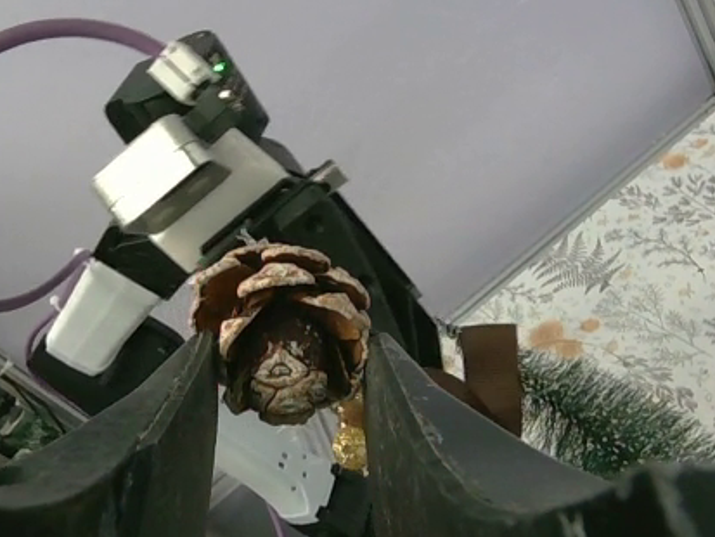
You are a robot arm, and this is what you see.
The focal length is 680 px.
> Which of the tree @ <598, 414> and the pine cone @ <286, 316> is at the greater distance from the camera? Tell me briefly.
That's the tree.
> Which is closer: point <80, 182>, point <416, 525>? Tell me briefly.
Point <416, 525>, I think.
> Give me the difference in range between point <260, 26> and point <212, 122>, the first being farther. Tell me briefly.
Around 21.4 inches, I think.
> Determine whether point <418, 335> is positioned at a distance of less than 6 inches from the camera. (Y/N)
N
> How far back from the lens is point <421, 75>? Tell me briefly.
Somewhere near 35.0 inches.
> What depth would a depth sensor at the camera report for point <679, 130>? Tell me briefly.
38.8 inches.
